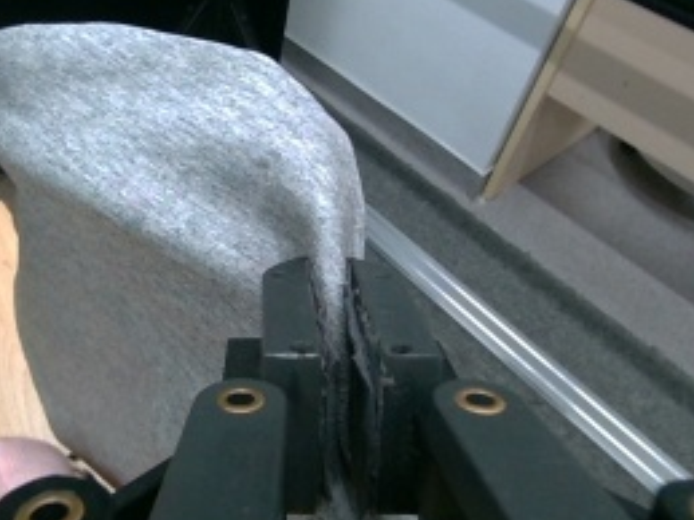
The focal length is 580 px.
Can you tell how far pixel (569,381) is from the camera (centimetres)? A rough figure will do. 121 centimetres.
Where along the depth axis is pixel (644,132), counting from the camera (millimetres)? 1223 millimetres.
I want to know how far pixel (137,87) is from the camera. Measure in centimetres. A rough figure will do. 13 centimetres.
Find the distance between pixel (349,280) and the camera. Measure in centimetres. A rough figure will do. 11 centimetres.
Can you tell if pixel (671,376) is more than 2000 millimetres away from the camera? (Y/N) N.
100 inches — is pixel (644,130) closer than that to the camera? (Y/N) Y.
